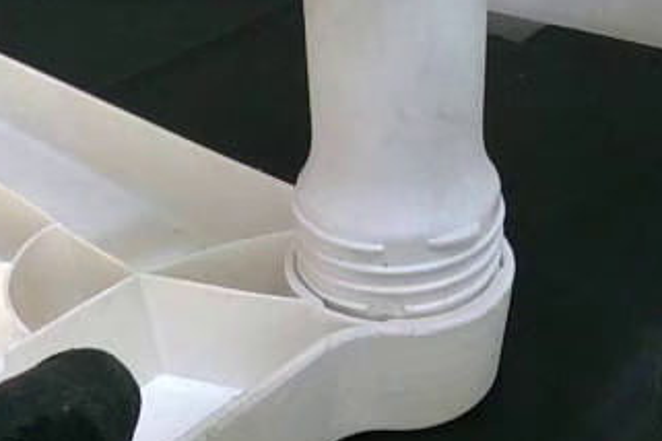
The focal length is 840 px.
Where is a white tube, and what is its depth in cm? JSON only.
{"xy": [401, 205], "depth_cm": 19.3}
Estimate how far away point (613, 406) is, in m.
0.235
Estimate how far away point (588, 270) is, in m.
0.289
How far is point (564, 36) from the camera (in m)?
0.465
